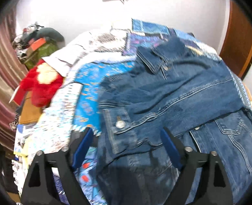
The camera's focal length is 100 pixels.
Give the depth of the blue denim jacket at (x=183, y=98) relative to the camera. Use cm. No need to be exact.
22 centimetres or so.
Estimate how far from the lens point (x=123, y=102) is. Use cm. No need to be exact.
25 centimetres.
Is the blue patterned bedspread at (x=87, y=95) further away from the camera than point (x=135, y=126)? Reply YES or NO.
YES
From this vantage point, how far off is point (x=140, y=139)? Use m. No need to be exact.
Depth: 0.19 metres.
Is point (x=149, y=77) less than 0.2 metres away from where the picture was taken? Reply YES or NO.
NO
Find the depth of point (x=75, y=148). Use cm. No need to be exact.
Maybe 7 centimetres.
